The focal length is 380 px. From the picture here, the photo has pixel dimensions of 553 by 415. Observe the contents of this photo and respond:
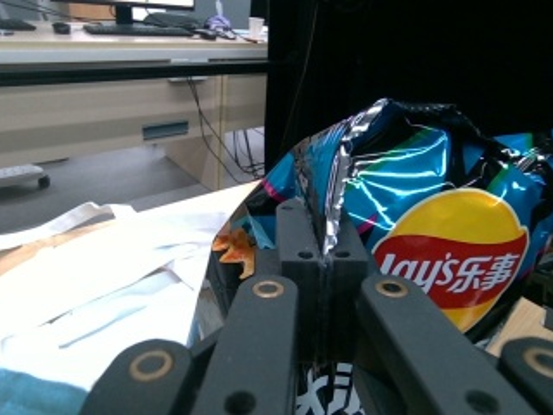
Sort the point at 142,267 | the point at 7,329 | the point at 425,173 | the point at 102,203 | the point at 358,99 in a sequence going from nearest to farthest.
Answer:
the point at 425,173, the point at 7,329, the point at 142,267, the point at 358,99, the point at 102,203

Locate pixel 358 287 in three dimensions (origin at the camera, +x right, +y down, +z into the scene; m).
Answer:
(0.018, 0.017, 0.081)

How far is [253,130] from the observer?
82.06 inches

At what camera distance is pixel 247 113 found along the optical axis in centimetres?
185.9

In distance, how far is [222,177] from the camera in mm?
1967

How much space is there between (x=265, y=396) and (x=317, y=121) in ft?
5.508

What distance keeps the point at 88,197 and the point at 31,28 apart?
0.781m

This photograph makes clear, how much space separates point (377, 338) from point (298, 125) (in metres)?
1.622

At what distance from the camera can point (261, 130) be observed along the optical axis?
2.112 metres

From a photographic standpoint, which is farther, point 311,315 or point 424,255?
point 424,255

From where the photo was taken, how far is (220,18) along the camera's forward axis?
1.920 metres

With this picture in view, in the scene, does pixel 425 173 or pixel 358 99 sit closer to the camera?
pixel 425 173

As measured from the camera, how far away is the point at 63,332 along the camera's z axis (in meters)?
0.376

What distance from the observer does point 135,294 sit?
1.418ft

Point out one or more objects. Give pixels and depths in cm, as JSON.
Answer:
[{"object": "crisp bag", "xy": [431, 225], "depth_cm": 12.8}]

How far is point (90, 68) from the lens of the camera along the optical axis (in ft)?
3.421

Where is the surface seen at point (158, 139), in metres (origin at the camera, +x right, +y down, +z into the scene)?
(-0.512, -0.295, 1.604)

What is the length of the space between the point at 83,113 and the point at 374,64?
111.2 cm
